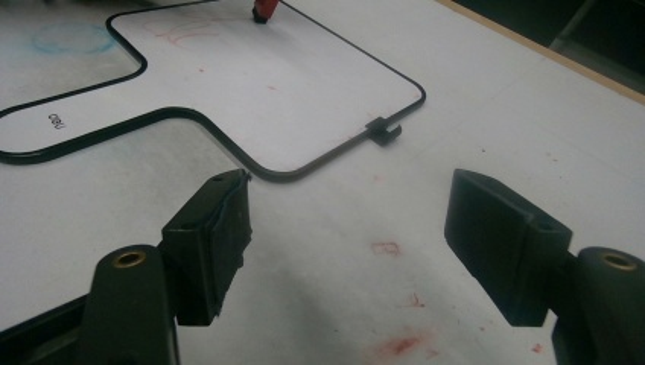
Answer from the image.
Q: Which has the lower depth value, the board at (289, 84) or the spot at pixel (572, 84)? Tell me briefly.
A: That's the board at (289, 84).
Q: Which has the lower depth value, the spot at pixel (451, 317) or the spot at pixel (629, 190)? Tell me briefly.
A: That's the spot at pixel (451, 317).
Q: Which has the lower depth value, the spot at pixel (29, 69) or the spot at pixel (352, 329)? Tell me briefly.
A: That's the spot at pixel (352, 329).
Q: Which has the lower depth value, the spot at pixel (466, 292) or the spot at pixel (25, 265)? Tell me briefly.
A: That's the spot at pixel (25, 265).
